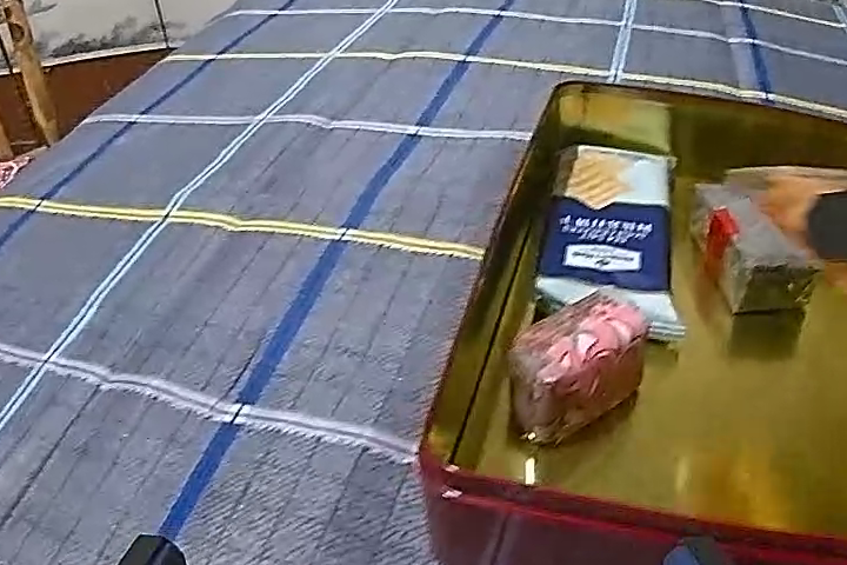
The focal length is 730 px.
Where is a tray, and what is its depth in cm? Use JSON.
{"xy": [724, 483], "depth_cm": 22.1}
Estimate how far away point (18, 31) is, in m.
1.028
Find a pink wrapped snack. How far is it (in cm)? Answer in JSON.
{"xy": [571, 359], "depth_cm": 22.0}
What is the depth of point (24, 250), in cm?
35.4
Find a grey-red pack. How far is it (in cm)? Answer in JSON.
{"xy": [753, 259], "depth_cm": 25.9}
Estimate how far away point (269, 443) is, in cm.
24.8
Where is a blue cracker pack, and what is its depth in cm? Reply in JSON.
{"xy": [606, 247], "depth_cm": 28.3}
